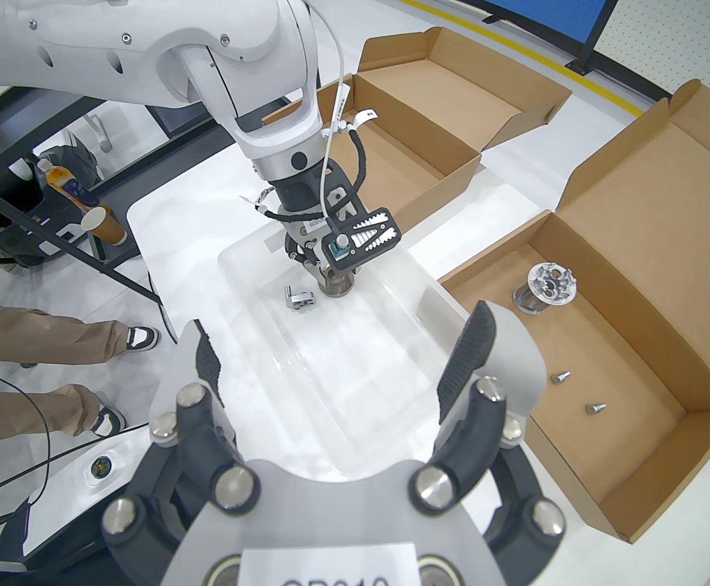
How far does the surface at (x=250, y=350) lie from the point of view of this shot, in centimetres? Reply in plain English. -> Measured from the camera, the surface at (x=250, y=350) is 37.4 cm away.
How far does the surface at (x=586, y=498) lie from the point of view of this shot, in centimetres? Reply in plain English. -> Measured from the camera, the surface at (x=586, y=498) is 23.8 cm away.
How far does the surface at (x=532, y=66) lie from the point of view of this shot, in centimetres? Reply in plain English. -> Measured from the camera, the surface at (x=532, y=66) is 128.7 cm away.
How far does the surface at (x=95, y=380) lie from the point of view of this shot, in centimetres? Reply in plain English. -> Measured from the camera, the surface at (x=95, y=380) is 108.8 cm away.
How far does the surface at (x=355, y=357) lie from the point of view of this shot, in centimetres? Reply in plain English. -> Measured from the camera, the surface at (x=355, y=357) is 36.1 cm away.
